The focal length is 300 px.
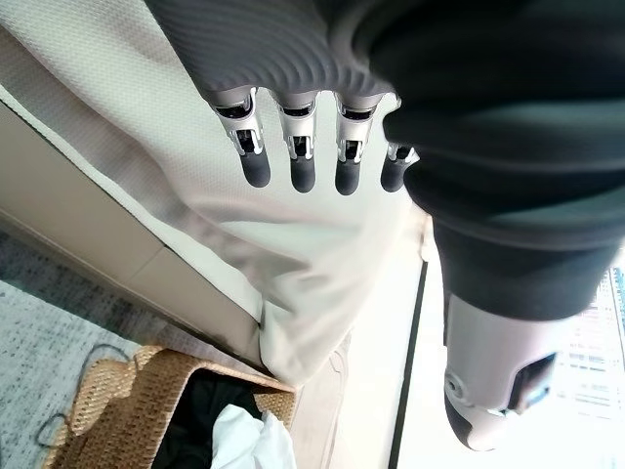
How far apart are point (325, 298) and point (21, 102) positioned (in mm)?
359

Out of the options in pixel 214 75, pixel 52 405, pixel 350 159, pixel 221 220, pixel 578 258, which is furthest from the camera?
pixel 52 405

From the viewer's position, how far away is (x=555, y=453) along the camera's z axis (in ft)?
5.048

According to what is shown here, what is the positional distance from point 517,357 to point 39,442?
1.979ft

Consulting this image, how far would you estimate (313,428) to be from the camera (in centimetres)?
107.4

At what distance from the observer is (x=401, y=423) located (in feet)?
6.104

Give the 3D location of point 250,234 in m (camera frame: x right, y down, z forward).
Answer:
(-0.076, -0.019, 0.335)

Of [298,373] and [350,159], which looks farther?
[298,373]

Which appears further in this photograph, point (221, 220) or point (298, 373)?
point (298, 373)

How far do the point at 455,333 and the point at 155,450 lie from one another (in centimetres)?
37.7

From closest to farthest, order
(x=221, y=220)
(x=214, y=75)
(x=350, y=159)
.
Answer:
(x=214, y=75) → (x=350, y=159) → (x=221, y=220)

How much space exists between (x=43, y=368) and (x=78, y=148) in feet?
1.161

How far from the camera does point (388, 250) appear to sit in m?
0.456

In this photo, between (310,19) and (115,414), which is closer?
(310,19)

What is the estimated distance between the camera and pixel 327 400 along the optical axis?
3.795ft

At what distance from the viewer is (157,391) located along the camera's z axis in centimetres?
35.9

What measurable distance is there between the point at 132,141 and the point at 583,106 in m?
0.319

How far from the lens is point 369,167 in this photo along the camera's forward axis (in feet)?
1.144

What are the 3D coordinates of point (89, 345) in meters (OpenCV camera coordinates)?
(-0.354, 0.143, 0.471)

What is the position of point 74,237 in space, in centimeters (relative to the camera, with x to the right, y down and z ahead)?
(-21.2, -1.3, 26.5)

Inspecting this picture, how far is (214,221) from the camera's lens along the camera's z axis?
12.71 inches

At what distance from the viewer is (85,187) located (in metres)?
0.263

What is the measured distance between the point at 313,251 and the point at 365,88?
288 millimetres
